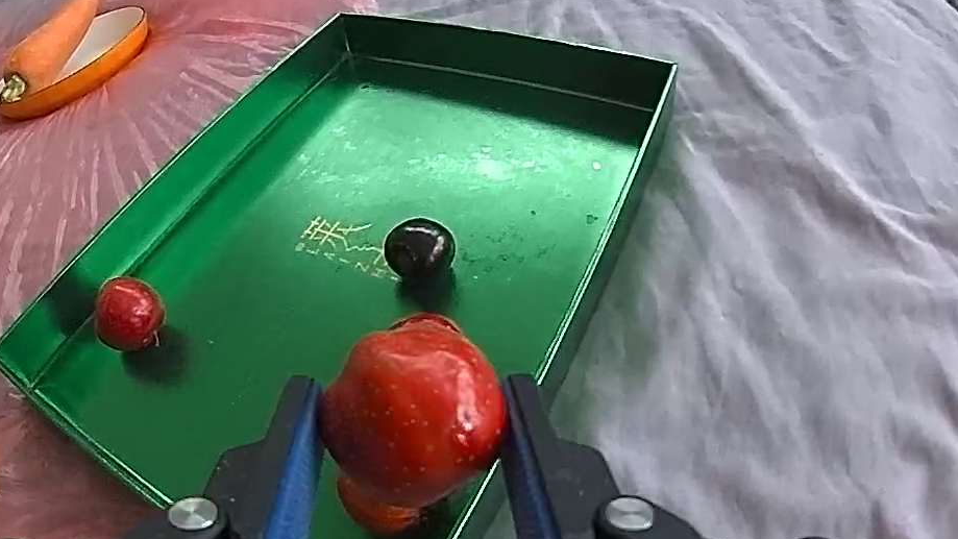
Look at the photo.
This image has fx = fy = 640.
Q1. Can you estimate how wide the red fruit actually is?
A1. About 3.3 cm

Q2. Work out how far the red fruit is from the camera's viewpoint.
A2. About 10.0 cm

